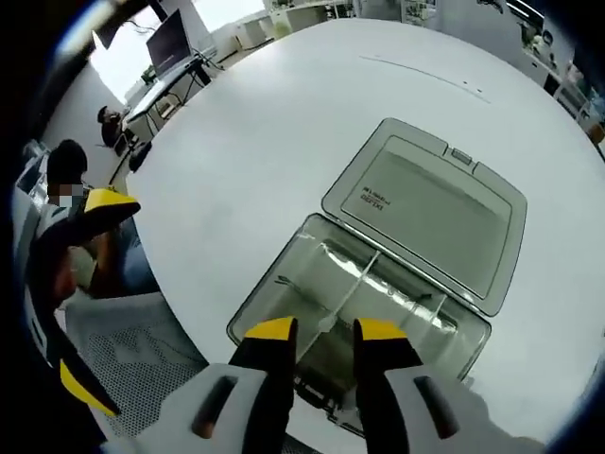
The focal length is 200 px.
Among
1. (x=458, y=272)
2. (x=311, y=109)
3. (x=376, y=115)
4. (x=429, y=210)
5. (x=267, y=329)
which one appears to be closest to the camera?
(x=267, y=329)

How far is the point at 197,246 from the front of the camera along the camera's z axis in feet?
0.711

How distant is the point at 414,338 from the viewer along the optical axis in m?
0.138

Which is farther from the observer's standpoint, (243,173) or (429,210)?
(243,173)

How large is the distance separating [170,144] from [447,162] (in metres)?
0.530

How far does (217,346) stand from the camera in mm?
168

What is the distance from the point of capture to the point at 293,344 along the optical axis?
3.40 inches

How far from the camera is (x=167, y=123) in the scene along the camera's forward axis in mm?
419

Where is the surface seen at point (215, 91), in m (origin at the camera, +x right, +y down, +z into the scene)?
(-0.287, -0.390, 0.400)

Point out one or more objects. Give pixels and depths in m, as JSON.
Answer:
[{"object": "thin translucent divider", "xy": [351, 282], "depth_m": 0.167}]

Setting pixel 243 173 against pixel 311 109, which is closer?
pixel 243 173

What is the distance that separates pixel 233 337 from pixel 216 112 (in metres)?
0.427

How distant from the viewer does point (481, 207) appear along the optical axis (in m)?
0.122

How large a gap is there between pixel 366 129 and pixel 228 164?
19.5 cm

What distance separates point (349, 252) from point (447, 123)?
0.756ft

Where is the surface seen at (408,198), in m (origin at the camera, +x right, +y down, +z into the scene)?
(0.070, -0.025, 0.141)

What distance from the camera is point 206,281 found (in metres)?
0.197

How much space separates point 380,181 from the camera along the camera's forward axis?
0.151m
